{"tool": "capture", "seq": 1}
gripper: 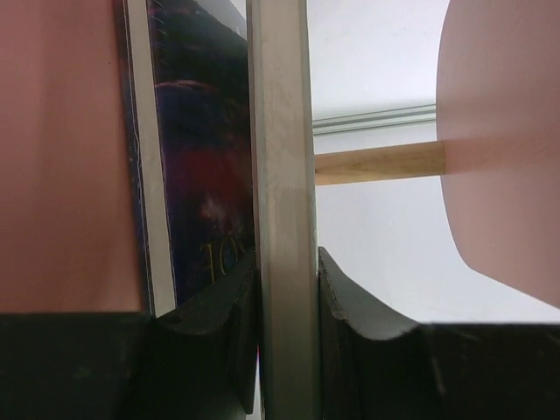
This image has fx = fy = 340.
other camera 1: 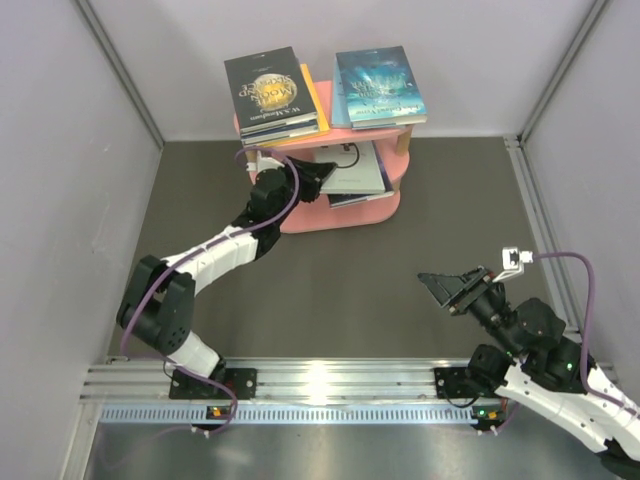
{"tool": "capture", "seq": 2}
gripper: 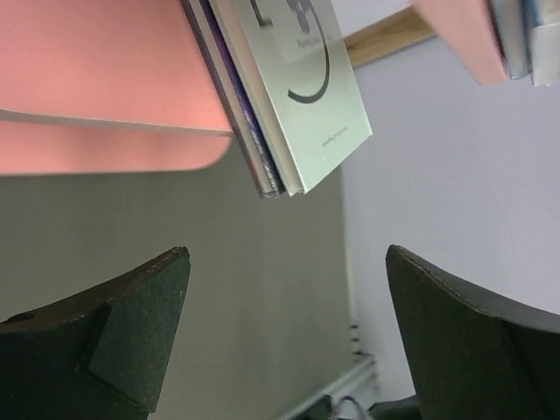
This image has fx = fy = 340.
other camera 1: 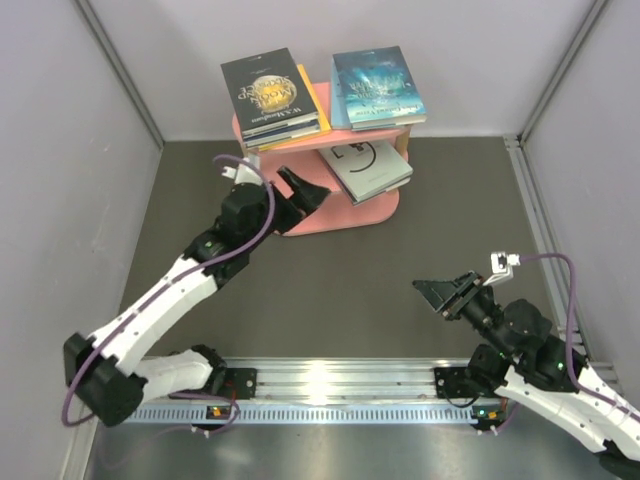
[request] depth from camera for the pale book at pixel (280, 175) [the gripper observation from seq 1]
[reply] 0.105 m
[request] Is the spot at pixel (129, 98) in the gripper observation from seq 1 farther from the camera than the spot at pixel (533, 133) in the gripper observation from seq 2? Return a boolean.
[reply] False
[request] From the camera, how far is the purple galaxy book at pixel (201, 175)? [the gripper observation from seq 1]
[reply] 0.152 m
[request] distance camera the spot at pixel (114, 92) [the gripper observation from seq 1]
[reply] 0.128 m
